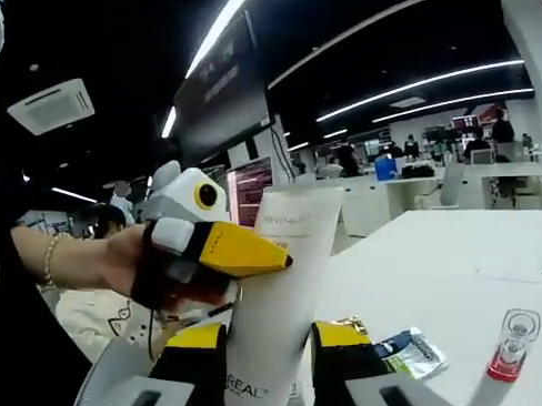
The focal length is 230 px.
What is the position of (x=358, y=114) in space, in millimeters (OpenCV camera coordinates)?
(2277, -2356, 5588)

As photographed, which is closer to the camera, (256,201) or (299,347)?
(299,347)

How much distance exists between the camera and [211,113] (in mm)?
717

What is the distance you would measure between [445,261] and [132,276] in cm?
68.8

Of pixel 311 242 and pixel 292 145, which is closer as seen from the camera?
pixel 311 242

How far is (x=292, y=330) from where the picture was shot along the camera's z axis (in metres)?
0.10

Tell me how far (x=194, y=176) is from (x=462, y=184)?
228.6 cm

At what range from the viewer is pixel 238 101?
59.3cm

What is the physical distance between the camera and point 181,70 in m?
2.47

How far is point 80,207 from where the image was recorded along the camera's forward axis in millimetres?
4410

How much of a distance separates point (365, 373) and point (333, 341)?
0.03 metres

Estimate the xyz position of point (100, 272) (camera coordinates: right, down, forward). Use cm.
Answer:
(-17.7, 6.8, 18.9)

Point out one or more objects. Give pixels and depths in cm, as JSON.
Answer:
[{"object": "white tabletop", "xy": [440, 276], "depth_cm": 43.9}]

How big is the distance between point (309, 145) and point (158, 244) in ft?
19.09

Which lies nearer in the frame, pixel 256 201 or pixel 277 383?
pixel 277 383

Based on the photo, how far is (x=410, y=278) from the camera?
0.49 m

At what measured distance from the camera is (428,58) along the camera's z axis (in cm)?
291.3

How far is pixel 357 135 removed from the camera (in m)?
5.65
